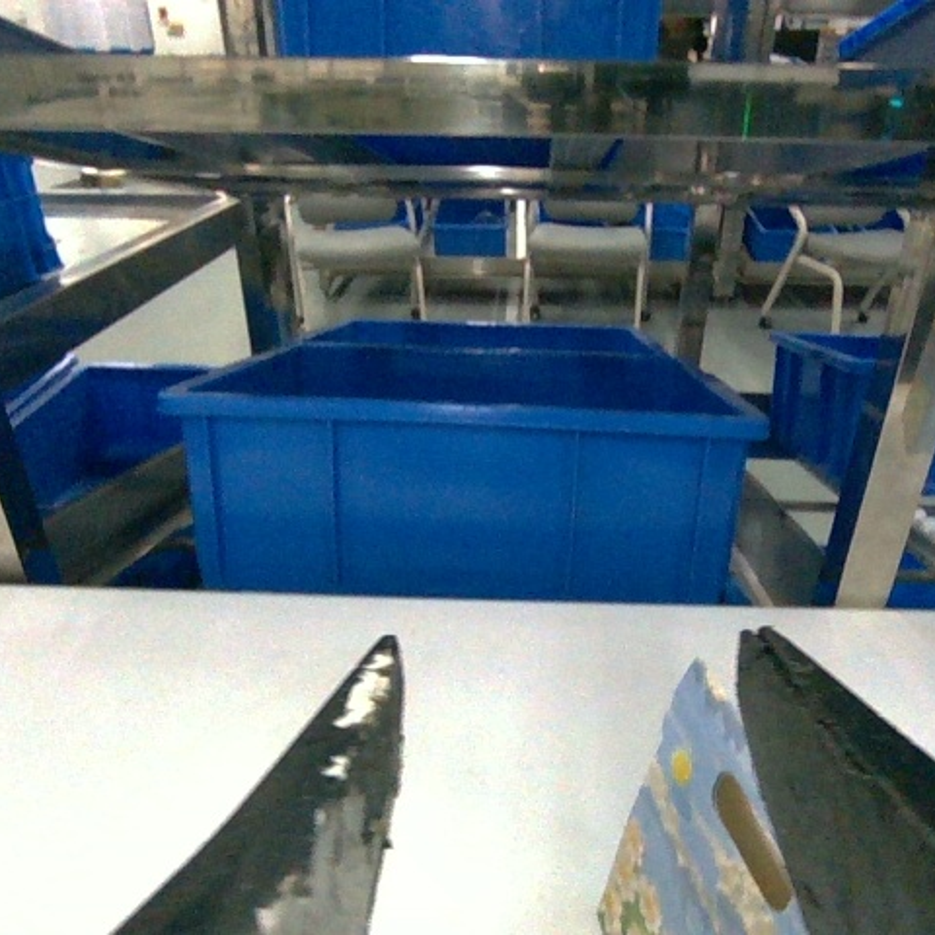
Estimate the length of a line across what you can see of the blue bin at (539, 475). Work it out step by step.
True span ~ 43.5 cm
Endpoints: (189, 462), (742, 483)
Span in the image = sqrt((742 - 189)**2 + (483 - 462)**2) = 553 px
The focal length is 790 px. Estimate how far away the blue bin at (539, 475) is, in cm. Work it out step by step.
Distance = focal length * true span / span in the image = 790 * 43.5 / 553 = 62.1 cm
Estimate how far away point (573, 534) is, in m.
0.628
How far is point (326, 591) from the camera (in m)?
0.654
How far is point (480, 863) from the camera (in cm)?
39.0
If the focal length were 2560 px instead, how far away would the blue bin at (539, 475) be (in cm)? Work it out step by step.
Distance = focal length * true span / span in the image = 2560 * 43.5 / 553 = 201.4 cm
